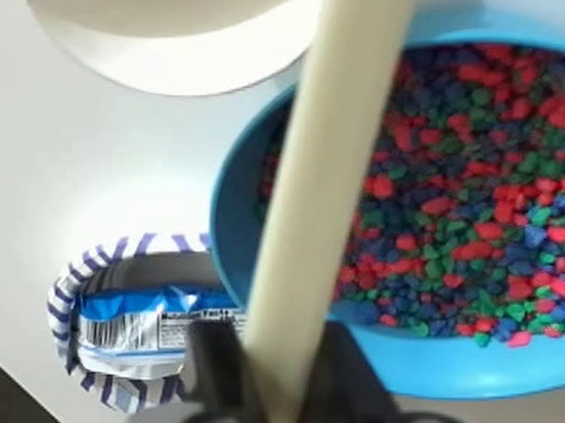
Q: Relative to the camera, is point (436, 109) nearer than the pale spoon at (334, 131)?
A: no
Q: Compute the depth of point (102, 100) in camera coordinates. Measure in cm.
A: about 43.3 cm
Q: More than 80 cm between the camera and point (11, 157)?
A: no
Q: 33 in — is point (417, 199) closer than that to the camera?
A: yes
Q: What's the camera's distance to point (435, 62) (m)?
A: about 0.368 m
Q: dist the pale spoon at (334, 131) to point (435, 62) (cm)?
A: about 23.3 cm
